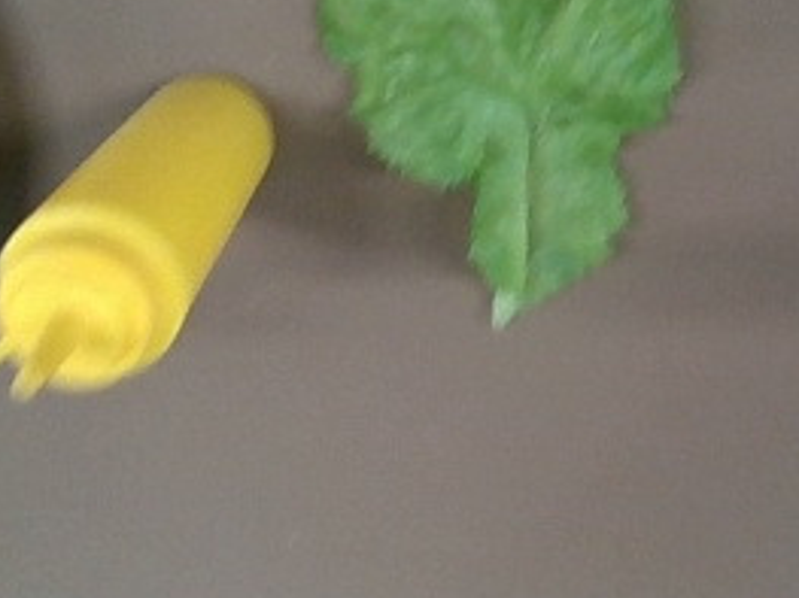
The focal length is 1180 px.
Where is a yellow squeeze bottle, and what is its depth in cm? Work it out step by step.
Pixel: (95, 283)
Edge pixels: (10, 241), (159, 357)
Span in the image = √((159 - 10)² + (357 - 241)²) = 189 px
True span ≈ 4.5 cm
Distance = focal length · true span / span in the image = 1180 · 4.5 / 189 = 28.1 cm
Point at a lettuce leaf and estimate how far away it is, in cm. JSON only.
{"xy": [499, 25], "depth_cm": 39.1}
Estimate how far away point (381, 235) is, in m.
0.437
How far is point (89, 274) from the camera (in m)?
0.279
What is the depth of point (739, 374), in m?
0.459
